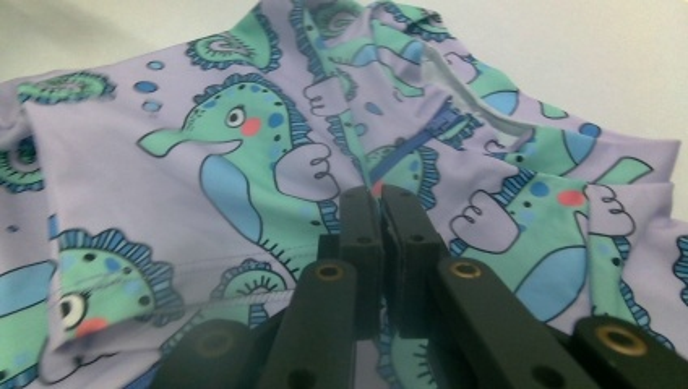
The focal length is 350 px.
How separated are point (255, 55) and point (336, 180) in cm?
9.0

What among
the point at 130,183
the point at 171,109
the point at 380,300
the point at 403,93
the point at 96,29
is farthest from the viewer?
the point at 96,29

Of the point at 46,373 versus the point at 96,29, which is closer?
the point at 46,373

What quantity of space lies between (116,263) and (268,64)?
0.110 metres

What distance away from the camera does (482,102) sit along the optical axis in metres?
0.163

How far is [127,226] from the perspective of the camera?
0.298ft

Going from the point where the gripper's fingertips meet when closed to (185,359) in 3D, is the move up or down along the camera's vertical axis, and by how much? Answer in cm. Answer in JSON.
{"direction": "down", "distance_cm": 1.9}

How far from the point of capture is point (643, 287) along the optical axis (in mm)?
120

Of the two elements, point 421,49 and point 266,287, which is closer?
point 266,287

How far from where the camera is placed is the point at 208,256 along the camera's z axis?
0.306ft

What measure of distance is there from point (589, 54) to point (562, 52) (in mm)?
15

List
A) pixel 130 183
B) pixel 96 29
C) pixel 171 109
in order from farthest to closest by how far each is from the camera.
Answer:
1. pixel 96 29
2. pixel 171 109
3. pixel 130 183

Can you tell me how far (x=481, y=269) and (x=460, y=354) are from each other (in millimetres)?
17

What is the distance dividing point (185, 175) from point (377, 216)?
2.24 inches

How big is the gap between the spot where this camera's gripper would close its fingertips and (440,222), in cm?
3.2

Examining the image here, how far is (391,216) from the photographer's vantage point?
0.085 m

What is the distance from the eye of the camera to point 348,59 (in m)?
0.164

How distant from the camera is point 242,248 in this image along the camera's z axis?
0.096 meters

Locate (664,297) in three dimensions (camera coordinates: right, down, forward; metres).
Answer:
(0.108, 0.035, 0.118)

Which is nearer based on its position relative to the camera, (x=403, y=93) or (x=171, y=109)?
(x=171, y=109)

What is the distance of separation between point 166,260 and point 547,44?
8.36 inches

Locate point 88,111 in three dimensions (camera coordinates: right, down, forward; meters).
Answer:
(-0.081, -0.026, 0.111)

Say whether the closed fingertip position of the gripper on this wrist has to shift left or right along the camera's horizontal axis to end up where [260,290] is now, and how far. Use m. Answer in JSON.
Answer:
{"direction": "left", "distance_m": 0.031}

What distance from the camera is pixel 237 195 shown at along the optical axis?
0.102m

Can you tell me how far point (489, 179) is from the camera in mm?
137

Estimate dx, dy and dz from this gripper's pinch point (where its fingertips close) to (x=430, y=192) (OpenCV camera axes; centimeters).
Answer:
(2.4, -0.7, 2.1)

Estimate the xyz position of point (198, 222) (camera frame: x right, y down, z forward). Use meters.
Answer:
(-0.040, 0.008, 0.097)
